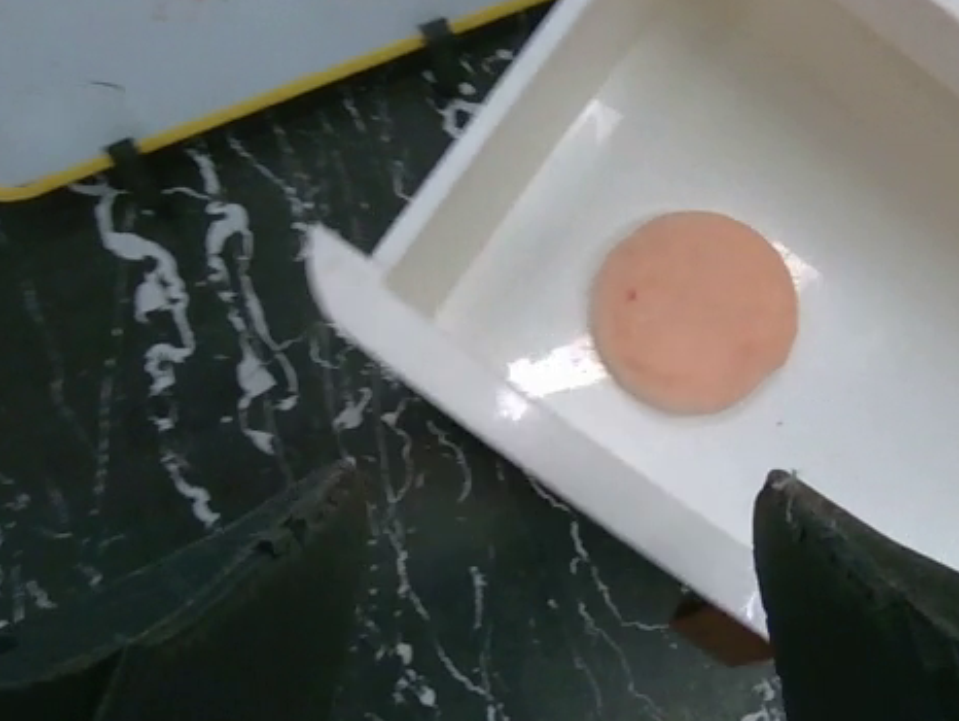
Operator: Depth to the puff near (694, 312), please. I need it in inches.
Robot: Around 10.0 in.
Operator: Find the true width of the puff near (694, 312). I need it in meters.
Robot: Around 0.061 m.
